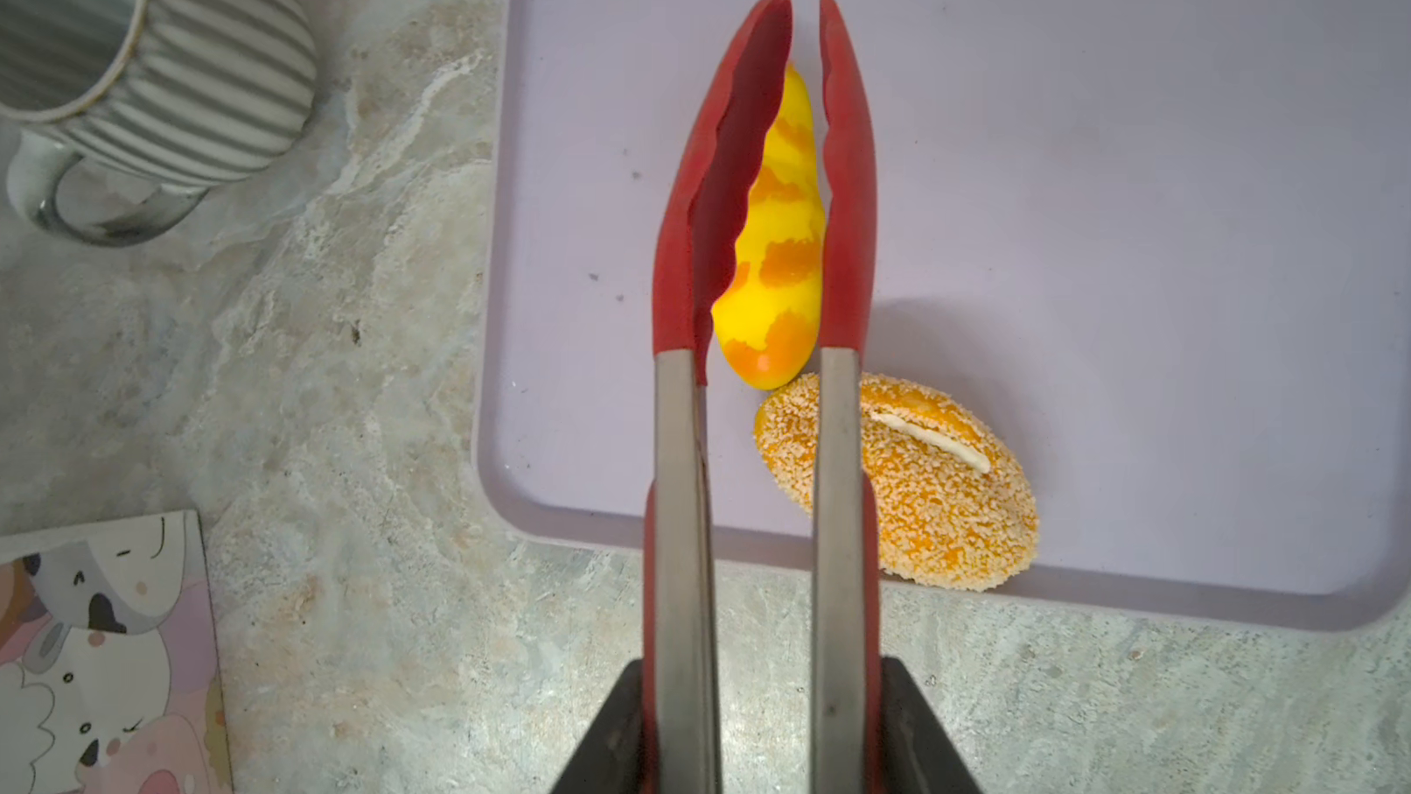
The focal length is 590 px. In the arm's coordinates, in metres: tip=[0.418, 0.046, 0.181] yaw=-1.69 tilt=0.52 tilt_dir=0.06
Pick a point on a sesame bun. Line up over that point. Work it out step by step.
Sesame bun: pixel (952, 493)
Where the gripper would land: (753, 696)
Offset right in the image ≈ 0.056 m
Offset up in the image ≈ 0.013 m
Image right, in the arm's axes = (cos(yaw), sin(yaw)) = (cos(-1.69), sin(-1.69)) = (-0.119, -0.993)
Image up, in the arm's axes = (-sin(yaw), cos(yaw)) = (0.993, -0.119)
Move = offset right × image right + offset up × image up = 0.056 × (-0.119, -0.993) + 0.013 × (0.993, -0.119) = (0.006, -0.057) m
Goal = tip + move = (0.418, 0.046) + (0.006, -0.057) = (0.424, -0.011) m
Distance to move = √(0.006² + (-0.057)²) = 0.057 m
Lined up before moving (within 0.02 m)? 0.057 ≥ 0.02, so no
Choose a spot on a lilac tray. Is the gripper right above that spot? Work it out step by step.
Lilac tray: pixel (1168, 66)
Where the gripper would land: (753, 696)
Offset right in the image ≈ 0.152 m
Offset up in the image ≈ 0.167 m
Image right, in the arm's axes = (cos(yaw), sin(yaw)) = (cos(-1.69), sin(-1.69)) = (-0.119, -0.993)
Image up, in the arm's axes = (-sin(yaw), cos(yaw)) = (0.993, -0.119)
Move = offset right × image right + offset up × image up = 0.152 × (-0.119, -0.993) + 0.167 × (0.993, -0.119) = (0.148, -0.171) m
Goal = tip + move = (0.418, 0.046) + (0.148, -0.171) = (0.566, -0.125) m
Distance to move = √(0.148² + (-0.171)²) = 0.226 m
Lined up (within 0.02 m)? 0.226 ≥ 0.02, so no
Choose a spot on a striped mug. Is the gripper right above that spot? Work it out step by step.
Striped mug: pixel (129, 29)
Where the gripper would land: (753, 696)
Offset right in the image ≈ -0.216 m
Offset up in the image ≈ 0.157 m
Image right, in the arm's axes = (cos(yaw), sin(yaw)) = (cos(-1.69), sin(-1.69)) = (-0.119, -0.993)
Image up, in the arm's axes = (-sin(yaw), cos(yaw)) = (0.993, -0.119)
Move = offset right × image right + offset up × image up = -0.216 × (-0.119, -0.993) + 0.157 × (0.993, -0.119) = (0.182, 0.196) m
Goal = tip + move = (0.418, 0.046) + (0.182, 0.196) = (0.600, 0.242) m
Distance to move = √(0.182² + 0.196²) = 0.267 m
Lined up (within 0.02 m)? 0.267 ≥ 0.02, so no
